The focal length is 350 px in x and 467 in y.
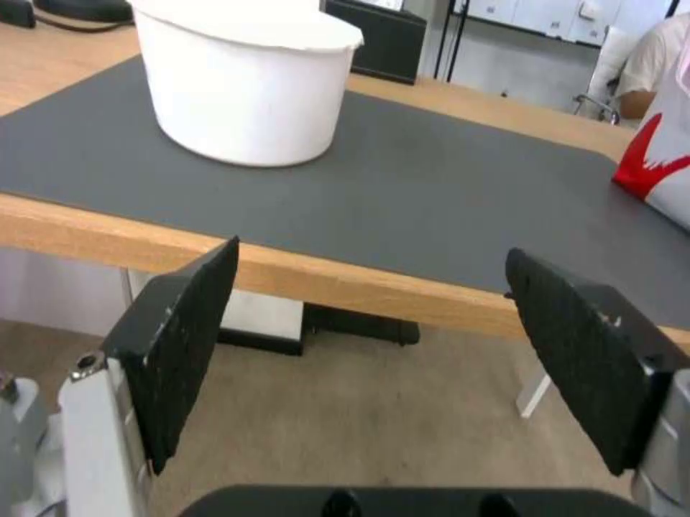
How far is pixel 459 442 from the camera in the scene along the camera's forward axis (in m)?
1.093

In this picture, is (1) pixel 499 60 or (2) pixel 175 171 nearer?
(2) pixel 175 171

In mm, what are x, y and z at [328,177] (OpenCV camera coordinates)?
(-16, -63, 356)

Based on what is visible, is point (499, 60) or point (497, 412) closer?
point (497, 412)

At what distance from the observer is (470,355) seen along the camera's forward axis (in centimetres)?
136.6

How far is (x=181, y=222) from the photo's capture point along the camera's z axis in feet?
0.856

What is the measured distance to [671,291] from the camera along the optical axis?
0.330 meters

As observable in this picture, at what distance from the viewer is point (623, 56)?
198.0 centimetres

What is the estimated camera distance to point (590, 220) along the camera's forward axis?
1.340ft

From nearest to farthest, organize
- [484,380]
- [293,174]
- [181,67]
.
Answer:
1. [181,67]
2. [293,174]
3. [484,380]

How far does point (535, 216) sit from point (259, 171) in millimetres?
303

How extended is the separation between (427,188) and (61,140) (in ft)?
1.149

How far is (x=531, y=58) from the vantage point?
2880 millimetres

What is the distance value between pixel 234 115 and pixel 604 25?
11.063 ft

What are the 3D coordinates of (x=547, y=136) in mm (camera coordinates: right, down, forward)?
(380, -175, 652)

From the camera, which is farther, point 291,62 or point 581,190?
point 581,190

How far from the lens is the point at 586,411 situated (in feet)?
0.300

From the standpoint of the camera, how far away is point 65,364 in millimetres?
1047

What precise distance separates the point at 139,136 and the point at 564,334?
368 millimetres

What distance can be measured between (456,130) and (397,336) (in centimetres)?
88.0

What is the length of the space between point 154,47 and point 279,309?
931 mm

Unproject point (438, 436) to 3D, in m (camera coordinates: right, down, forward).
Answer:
(0.292, 0.416, 1.090)

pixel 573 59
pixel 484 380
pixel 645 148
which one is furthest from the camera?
pixel 573 59
